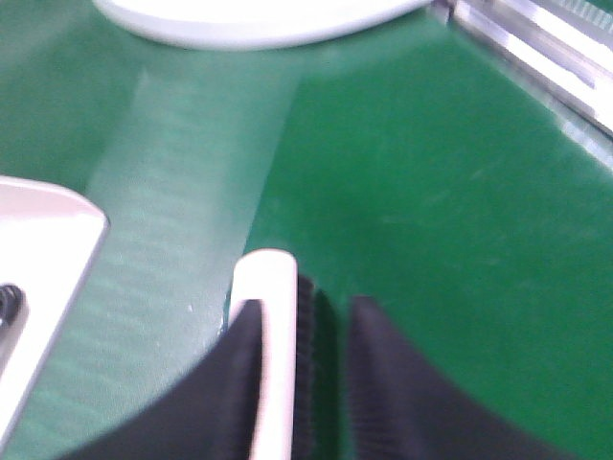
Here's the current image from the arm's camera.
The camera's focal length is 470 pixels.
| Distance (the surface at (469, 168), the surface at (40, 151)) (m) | 0.375 |
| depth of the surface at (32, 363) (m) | 0.317 |
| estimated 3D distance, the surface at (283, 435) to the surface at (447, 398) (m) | 0.159 |
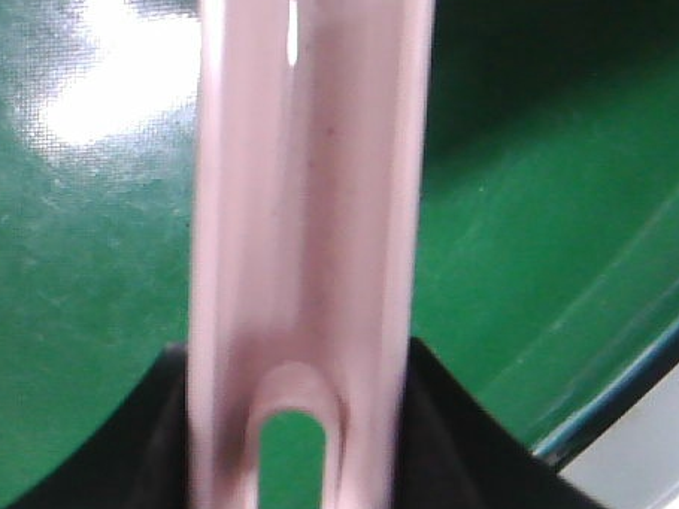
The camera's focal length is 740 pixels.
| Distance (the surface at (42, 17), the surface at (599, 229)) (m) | 0.156 |
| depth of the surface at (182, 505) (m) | 0.072 |
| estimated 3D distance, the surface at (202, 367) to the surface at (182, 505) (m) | 0.030 |
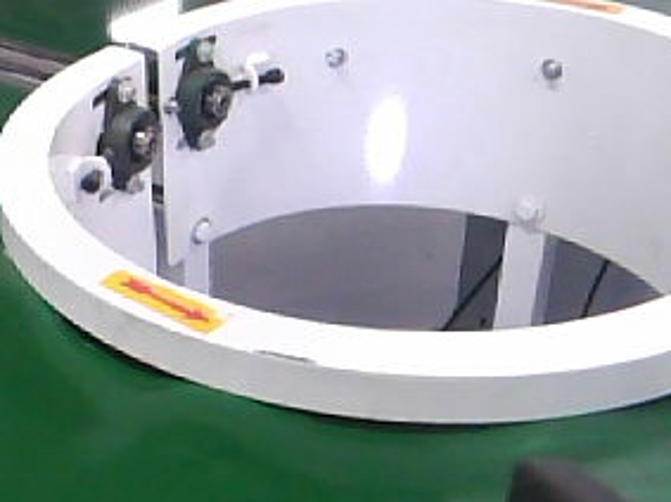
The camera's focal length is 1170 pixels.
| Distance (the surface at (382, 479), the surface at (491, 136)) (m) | 0.622 |
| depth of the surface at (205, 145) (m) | 1.089 |
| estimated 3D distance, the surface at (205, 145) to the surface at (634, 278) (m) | 0.421 |
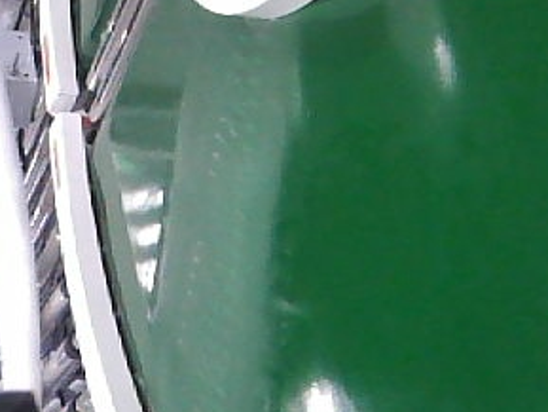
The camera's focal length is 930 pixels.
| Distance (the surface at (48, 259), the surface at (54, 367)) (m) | 0.199 |
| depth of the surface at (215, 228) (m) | 0.884 |
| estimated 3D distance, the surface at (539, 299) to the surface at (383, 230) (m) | 0.157 |
